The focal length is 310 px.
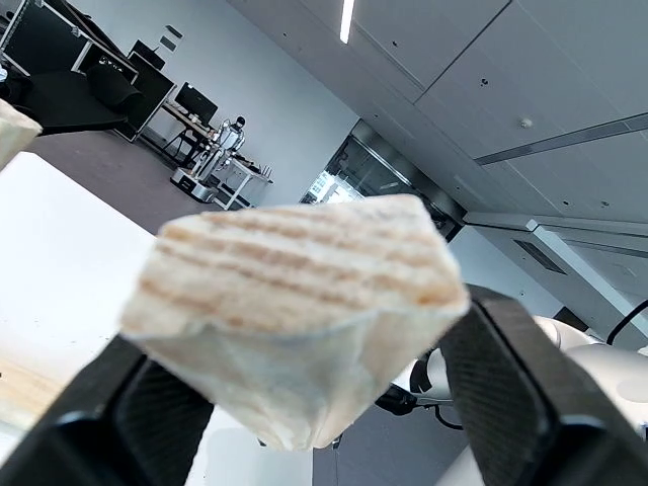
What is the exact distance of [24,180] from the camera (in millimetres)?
496

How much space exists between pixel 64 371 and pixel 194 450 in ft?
1.039

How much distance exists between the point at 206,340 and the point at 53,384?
33.3 cm

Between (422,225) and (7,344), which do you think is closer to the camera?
(422,225)

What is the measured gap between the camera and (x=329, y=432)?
0.091m

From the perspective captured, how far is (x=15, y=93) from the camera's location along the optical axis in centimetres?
108.7

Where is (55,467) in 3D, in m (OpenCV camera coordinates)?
(-0.039, 0.029, 0.043)

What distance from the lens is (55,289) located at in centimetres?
36.4

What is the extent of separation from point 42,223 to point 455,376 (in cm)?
58.6

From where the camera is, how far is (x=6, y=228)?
1.278 ft

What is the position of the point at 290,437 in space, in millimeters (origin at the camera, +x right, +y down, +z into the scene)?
(-12, 51, 90)

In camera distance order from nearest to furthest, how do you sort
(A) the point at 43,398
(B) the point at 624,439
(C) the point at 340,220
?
(B) the point at 624,439 < (C) the point at 340,220 < (A) the point at 43,398

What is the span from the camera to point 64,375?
0.945 feet

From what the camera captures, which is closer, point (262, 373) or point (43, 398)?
point (262, 373)

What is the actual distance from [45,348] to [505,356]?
0.397 m

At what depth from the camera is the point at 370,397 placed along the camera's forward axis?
71mm

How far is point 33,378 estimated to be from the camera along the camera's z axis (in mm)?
266

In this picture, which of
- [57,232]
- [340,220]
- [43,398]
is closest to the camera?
[340,220]

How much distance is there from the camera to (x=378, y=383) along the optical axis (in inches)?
2.60

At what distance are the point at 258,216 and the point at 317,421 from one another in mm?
55

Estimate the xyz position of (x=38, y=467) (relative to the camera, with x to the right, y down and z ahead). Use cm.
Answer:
(-4.0, 2.8, 4.1)

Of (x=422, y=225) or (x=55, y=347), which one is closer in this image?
(x=422, y=225)
